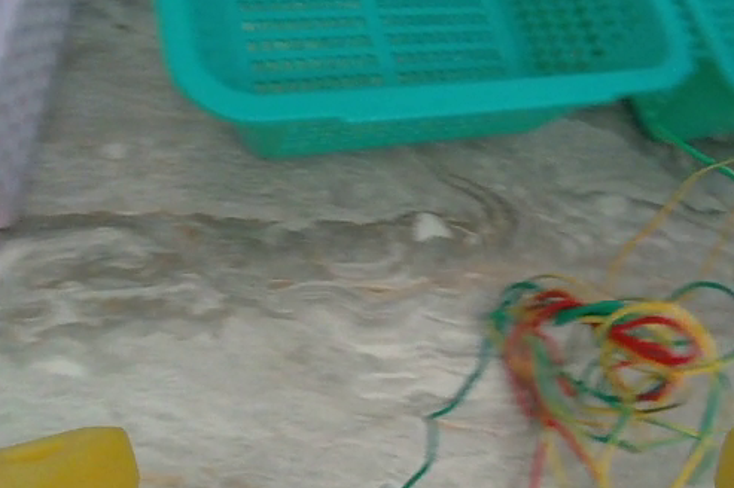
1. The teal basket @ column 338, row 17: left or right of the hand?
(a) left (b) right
a
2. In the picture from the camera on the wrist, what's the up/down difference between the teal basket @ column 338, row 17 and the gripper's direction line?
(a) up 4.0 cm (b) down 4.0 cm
a
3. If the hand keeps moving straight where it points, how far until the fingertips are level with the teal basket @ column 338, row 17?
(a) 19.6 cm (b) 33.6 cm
b
